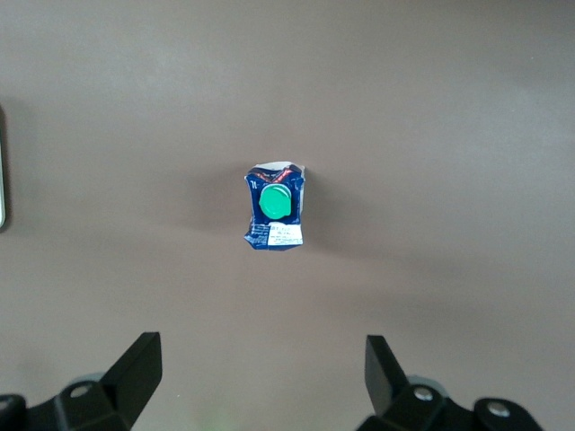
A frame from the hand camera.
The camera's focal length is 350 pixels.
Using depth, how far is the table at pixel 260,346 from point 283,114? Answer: 381 millimetres
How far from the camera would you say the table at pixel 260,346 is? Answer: 590 millimetres
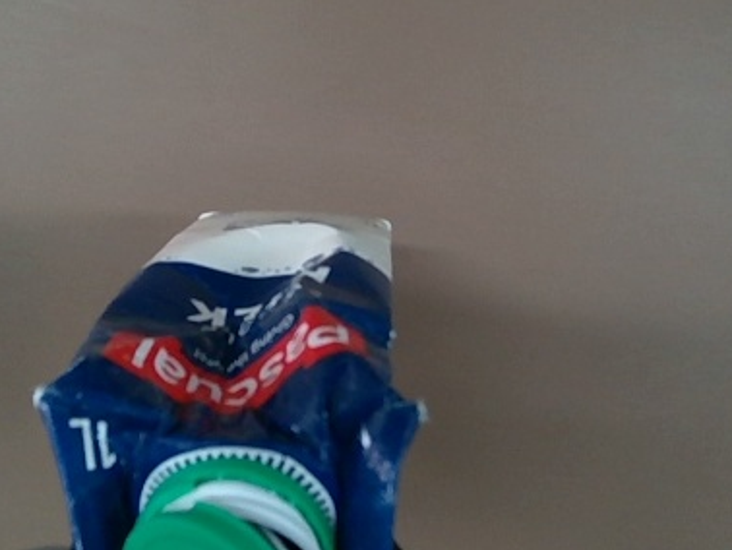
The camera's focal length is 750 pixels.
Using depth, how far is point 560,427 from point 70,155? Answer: 294 millimetres
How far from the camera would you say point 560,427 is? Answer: 419 millimetres
